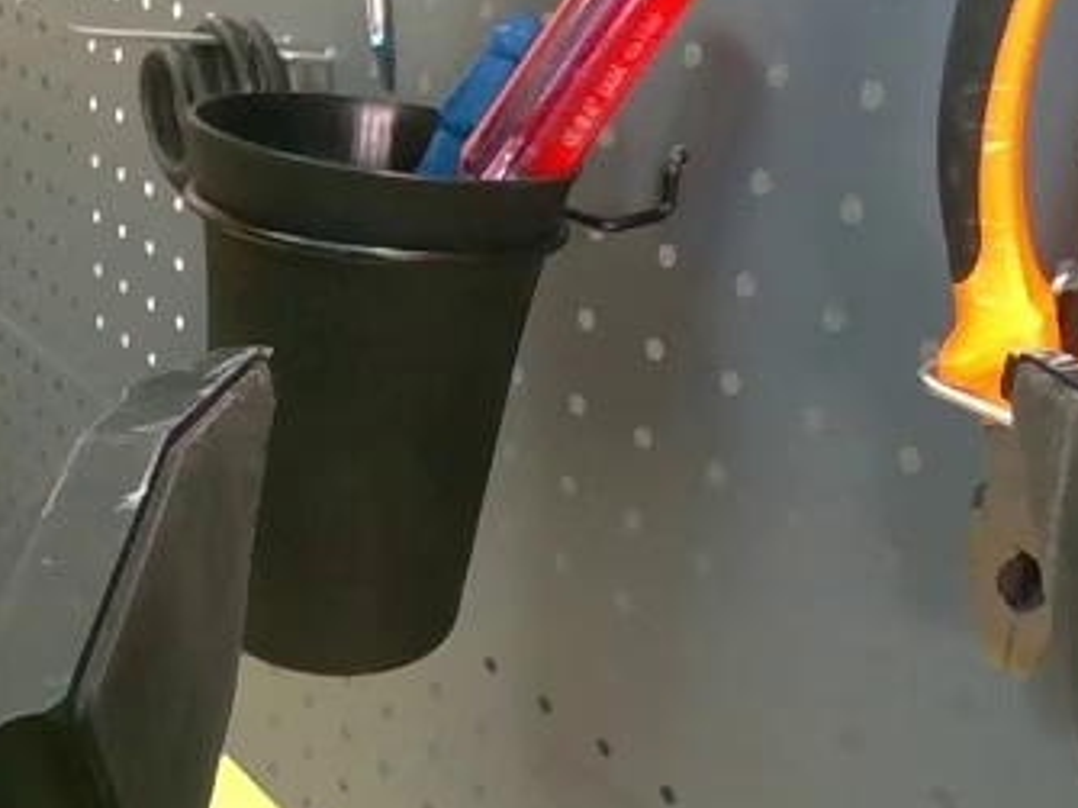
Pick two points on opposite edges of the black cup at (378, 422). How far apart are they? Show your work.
Physical size ≈ 13.3 cm
Edges: (378, 104), (378, 671)
Apparent size = 671 − 104 = 567 px
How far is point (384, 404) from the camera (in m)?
0.262
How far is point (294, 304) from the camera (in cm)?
25.4
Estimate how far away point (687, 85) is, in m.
0.302
